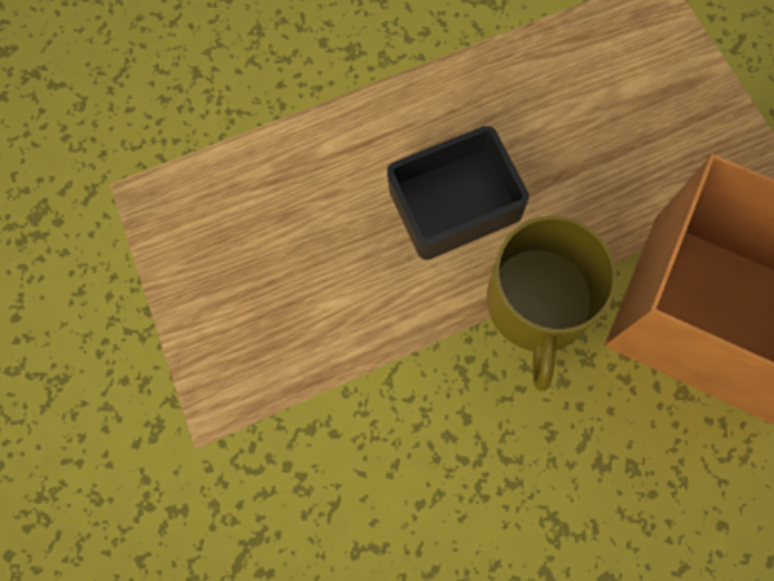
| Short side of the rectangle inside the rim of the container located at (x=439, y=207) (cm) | 6.7 |
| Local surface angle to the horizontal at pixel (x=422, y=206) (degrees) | 0 |
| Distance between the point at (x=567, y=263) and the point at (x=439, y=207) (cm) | 11.9 |
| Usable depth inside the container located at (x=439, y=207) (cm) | 3.7 |
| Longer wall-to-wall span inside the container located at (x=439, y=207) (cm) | 8.9 |
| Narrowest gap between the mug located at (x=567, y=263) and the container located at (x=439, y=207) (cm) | 2.4 |
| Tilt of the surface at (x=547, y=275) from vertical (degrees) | 90 |
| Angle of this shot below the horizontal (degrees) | 75 |
